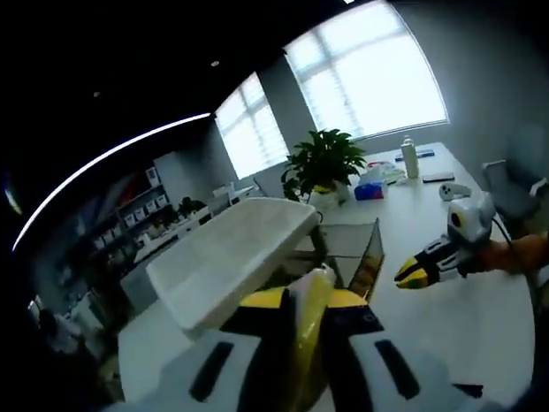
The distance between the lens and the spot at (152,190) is 3989 mm.
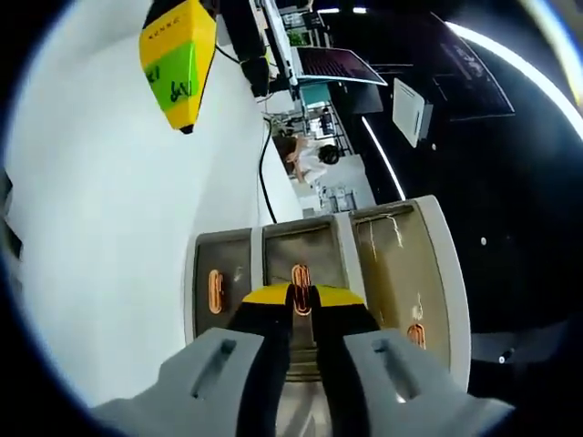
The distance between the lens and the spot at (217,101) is 258 mm.
